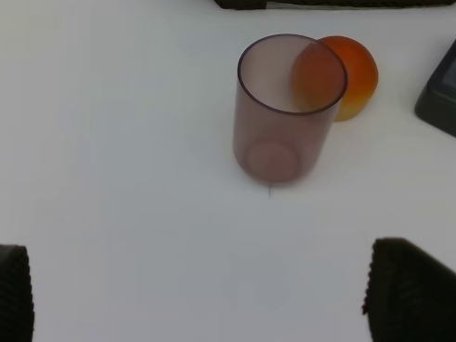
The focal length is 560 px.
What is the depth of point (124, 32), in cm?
52.3
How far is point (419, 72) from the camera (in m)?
0.491
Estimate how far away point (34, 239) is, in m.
0.407
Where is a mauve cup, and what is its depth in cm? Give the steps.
Pixel: (293, 79)
Opposite edges: (285, 182), (295, 36)
Apparent size = √((295 - 285)² + (182 - 36)²) = 146 px
Physical size ≈ 10.6 cm
Distance from the camera = focal length × physical size / apparent size = 560 × 10.6 / 146 = 40.7 cm
